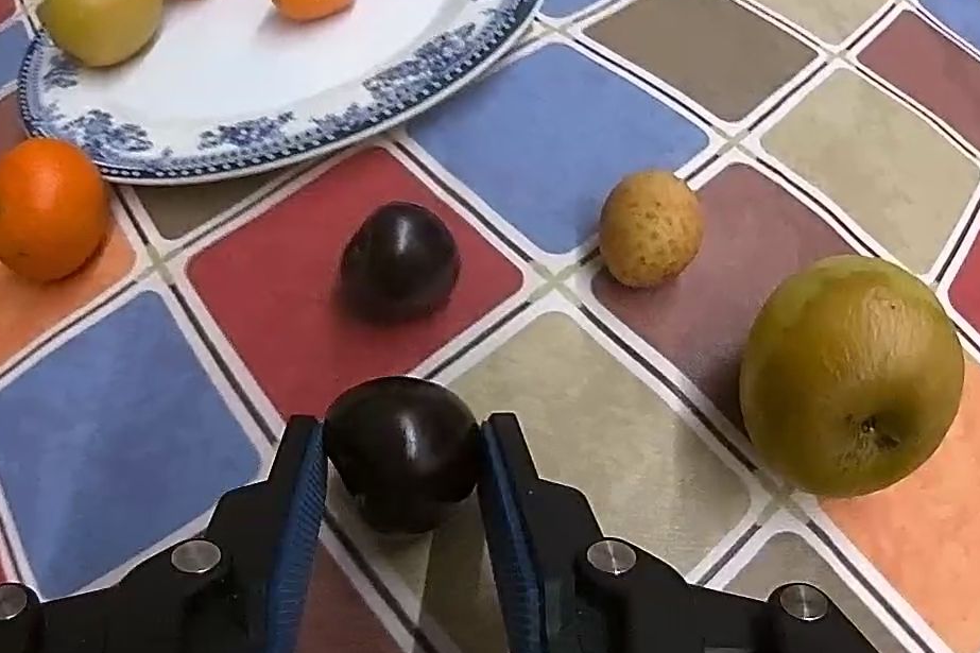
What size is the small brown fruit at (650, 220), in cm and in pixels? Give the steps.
Physical size ≈ 2.8 cm
Opposite edges: (650, 169), (650, 289)
Apparent size = 289 − 169 = 120 px
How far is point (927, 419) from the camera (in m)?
0.088
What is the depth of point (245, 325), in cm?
16.3
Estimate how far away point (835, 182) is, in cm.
16.3
